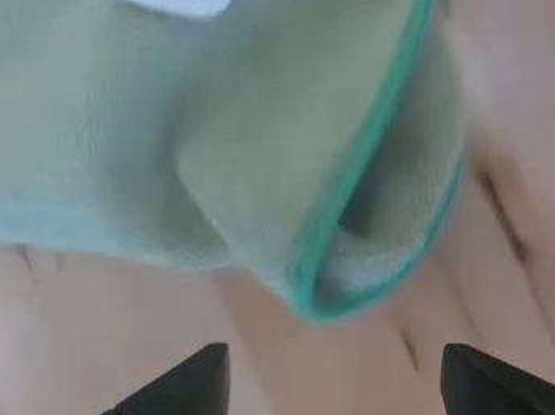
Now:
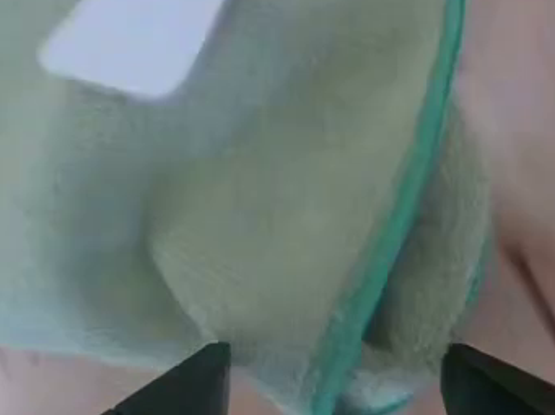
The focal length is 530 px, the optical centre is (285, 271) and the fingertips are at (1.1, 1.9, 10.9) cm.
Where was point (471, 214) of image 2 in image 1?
[449, 138]
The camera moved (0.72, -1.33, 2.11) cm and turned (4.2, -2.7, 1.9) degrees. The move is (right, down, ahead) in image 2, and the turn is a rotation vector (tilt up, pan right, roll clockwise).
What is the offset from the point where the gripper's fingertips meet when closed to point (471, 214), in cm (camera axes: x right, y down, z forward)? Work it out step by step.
In image 1: (449, 138)
Lens distortion: small
Corrected for the turn = (449, 138) rotated by (-4.2, 2.7, -1.9) degrees = (470, 171)
Disparity in y = 171 − 214 = -43 px
Pixels from centre = 171 − 271 = -100 px
Depth = (focal length × move down − pixels from centre × move ahead) ÷ disparity = (530 × (-1.33) − (-100) × 2.11) ÷ (-43) = (-704.9 − (-211)) ÷ (-43) = -493.9 ÷ (-43) = 11.5 cm
Right of the camera = (x − centre x) × depth ÷ focal length = (471 − 285) × 11.5 ÷ 530 = 4.0 cm
Down from the camera = (y − centre y) × depth ÷ focal length = (214 − 271) × 11.5 ÷ 530 = -1.2 cm
Offset = (right, down, depth) − fingertips = (4.0, -1.2, 11.5) − (1.1, 1.9, 10.9) = (2.9, -3.1, 0.6) cm
Between the fingers? no
